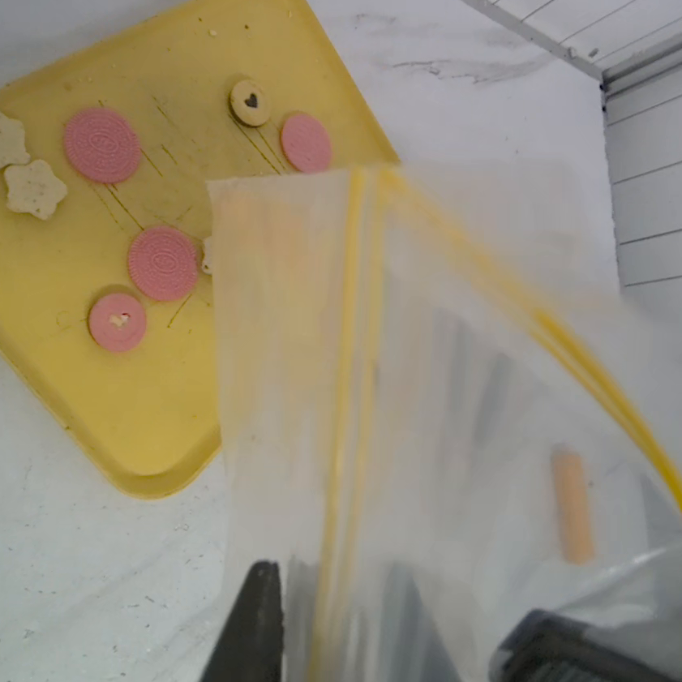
* **the pink cookie @ (x=103, y=147) camera range:** 321 millimetres.
* **the yellow tray @ (x=22, y=269) camera range:** 288 millimetres.
* **the pink cookie @ (x=103, y=147) physical width:** 40 millimetres.
